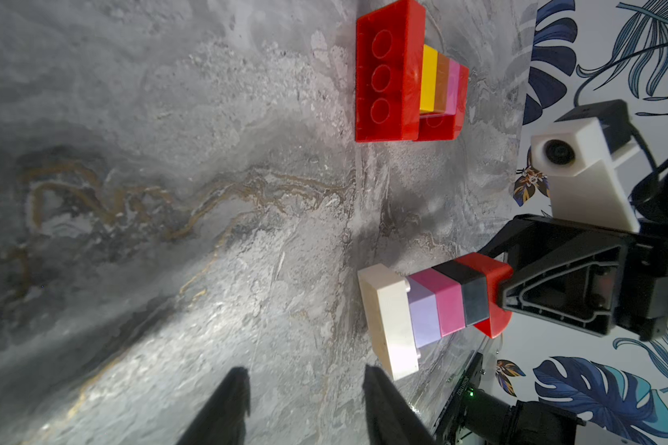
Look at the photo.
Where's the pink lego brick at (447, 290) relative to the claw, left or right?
Should be right.
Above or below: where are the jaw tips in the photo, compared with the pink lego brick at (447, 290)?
The jaw tips appear below the pink lego brick at (447, 290) in the photo.
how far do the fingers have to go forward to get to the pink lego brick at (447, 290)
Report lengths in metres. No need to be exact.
I'd say 0.08 m.
